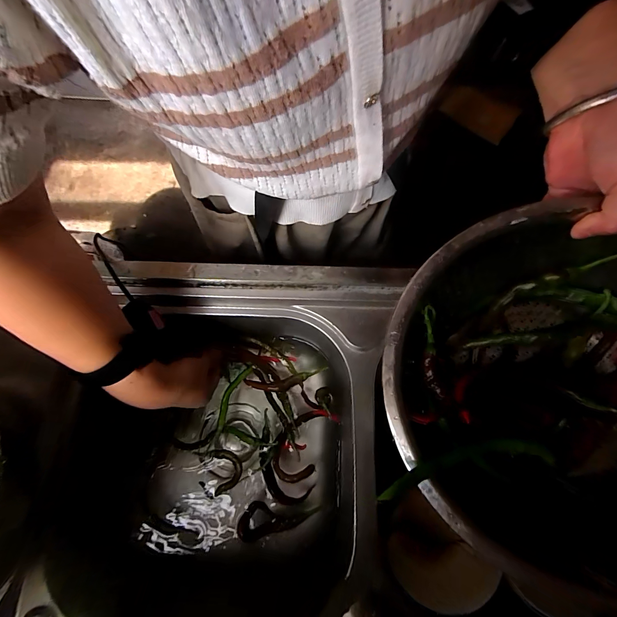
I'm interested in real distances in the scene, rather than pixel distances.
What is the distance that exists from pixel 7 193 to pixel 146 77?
0.12 meters

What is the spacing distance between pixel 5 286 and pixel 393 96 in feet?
1.01

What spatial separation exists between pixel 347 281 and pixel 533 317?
0.639ft

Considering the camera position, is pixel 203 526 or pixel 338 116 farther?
pixel 203 526

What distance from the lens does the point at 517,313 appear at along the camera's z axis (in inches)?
12.01

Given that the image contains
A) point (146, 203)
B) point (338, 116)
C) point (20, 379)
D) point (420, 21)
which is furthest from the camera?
point (146, 203)

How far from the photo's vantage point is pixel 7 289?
22.9 cm

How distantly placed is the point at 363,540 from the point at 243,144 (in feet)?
1.30

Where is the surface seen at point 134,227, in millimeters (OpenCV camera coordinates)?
(-711, -333, 1289)

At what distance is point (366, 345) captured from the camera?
1.302 ft

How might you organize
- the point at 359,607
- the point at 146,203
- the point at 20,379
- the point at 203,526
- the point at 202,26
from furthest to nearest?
1. the point at 146,203
2. the point at 203,526
3. the point at 20,379
4. the point at 359,607
5. the point at 202,26

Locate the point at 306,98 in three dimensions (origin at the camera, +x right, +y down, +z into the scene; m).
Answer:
(-0.002, -0.128, 0.189)

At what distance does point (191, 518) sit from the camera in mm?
447

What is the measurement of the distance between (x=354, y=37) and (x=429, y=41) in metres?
0.05

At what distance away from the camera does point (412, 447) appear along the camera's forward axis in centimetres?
22.9

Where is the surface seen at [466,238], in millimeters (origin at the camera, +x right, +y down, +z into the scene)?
(121, -54, 239)

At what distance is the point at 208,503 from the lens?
1.485ft

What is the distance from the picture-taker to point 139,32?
0.465ft

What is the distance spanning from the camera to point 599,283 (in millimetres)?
270

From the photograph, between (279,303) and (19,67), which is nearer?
(19,67)

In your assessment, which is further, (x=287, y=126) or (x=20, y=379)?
(x=20, y=379)

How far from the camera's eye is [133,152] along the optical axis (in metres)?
1.39

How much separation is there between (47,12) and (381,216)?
0.41 m
